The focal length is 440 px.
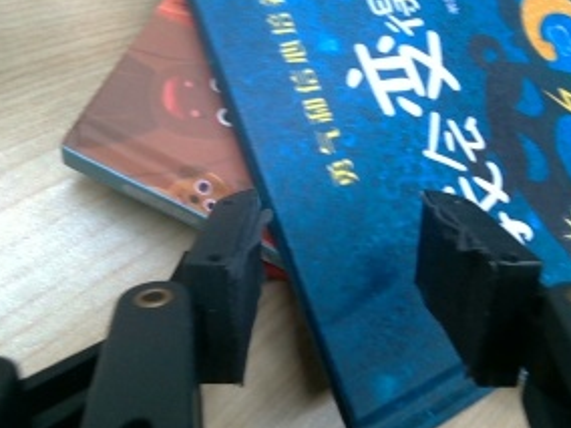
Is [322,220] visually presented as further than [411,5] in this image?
No

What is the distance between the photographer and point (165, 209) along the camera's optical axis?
112 millimetres

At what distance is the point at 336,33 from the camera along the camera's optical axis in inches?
4.80

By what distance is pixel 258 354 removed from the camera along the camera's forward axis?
12.4 centimetres

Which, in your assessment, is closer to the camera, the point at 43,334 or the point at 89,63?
the point at 43,334

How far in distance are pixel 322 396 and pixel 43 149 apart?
0.10 m

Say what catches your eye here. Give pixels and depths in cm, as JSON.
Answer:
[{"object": "reddish book", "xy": [163, 129], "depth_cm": 11.2}]

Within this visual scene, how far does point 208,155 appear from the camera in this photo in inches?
4.48

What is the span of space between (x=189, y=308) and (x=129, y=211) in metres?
0.07

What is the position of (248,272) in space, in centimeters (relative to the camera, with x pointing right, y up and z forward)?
(-0.6, -1.0, 7.7)

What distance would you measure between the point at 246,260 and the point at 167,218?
0.191 feet

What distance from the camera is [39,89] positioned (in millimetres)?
125

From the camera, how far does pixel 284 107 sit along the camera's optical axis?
105 millimetres

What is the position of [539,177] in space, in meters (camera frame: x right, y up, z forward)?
(0.082, 0.012, 0.138)

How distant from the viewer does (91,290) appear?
0.12m

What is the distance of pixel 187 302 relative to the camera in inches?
2.71

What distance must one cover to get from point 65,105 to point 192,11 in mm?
46
